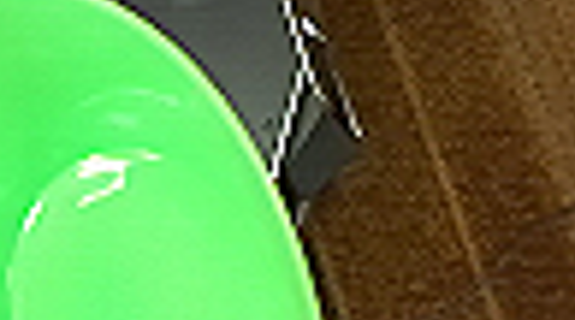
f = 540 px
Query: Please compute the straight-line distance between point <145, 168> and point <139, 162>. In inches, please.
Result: 0.1 in
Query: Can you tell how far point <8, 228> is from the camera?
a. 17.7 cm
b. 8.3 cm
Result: a.
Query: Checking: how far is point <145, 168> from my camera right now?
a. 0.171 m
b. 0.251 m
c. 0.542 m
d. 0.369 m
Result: a.
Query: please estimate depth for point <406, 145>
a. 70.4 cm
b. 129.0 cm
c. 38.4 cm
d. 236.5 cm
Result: a.
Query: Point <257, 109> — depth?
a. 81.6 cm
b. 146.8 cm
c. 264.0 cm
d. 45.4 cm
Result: d.
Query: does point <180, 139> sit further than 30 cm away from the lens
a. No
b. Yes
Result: a.
